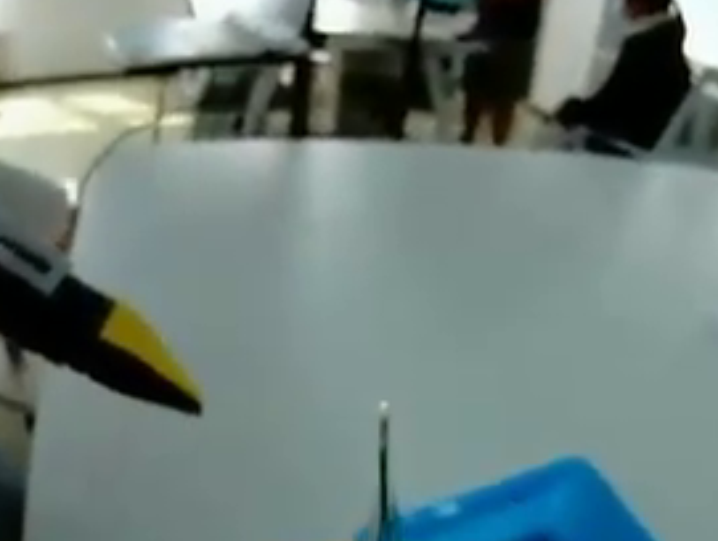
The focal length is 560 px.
**Question:** Please tell me the depth of the surface at (406, 107) as seen from the camera. (Unit: m) Reply in plain English.
**Answer:** I'd estimate 2.2 m.

**Question:** Give me the depth of the surface at (396, 25). (Unit: m) Reply in plain English.
**Answer:** Roughly 2.4 m.

**Question:** what is distance of the surface at (372, 184) to the camera
(Unit: m) Reply in plain English.
**Answer:** The depth is 0.7 m.

